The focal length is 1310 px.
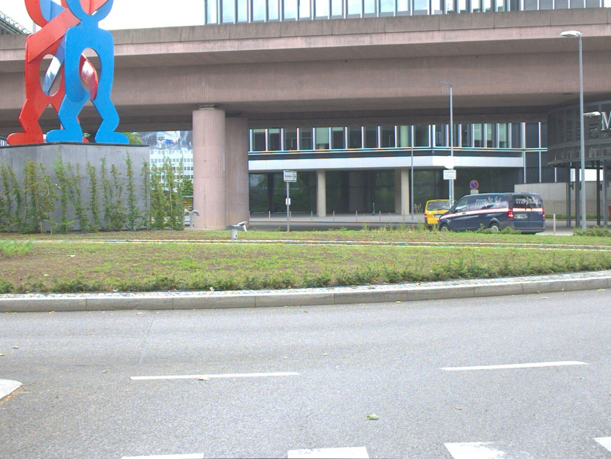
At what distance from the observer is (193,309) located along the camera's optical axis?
18.6m

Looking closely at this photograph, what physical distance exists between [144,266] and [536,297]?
6730 millimetres

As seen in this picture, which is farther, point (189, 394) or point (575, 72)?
point (575, 72)

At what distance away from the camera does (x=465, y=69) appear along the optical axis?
75812 mm

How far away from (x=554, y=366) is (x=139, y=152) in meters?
23.7

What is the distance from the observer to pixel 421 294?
1986 centimetres

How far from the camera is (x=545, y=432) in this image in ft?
29.4

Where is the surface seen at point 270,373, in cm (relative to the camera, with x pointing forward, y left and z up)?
(1230, 33, -134)

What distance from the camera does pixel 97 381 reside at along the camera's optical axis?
11663mm

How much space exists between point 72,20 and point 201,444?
29067 millimetres

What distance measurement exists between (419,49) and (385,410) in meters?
65.6

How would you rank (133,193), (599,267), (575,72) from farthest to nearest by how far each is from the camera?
(575,72)
(133,193)
(599,267)

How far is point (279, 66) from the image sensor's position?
78.5 metres

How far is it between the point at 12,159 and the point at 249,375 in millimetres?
25353

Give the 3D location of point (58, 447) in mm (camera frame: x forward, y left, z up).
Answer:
(8249, 1559, -1368)

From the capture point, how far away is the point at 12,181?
117 ft

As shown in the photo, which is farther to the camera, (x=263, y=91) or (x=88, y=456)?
(x=263, y=91)

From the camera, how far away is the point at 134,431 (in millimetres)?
8933

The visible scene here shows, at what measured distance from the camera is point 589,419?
9.59m

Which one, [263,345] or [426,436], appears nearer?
[426,436]

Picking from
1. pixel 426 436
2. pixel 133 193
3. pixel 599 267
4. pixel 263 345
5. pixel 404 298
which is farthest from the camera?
pixel 133 193

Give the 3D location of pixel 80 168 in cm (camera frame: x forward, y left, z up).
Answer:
(3405, 589, 157)

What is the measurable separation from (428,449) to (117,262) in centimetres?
1526
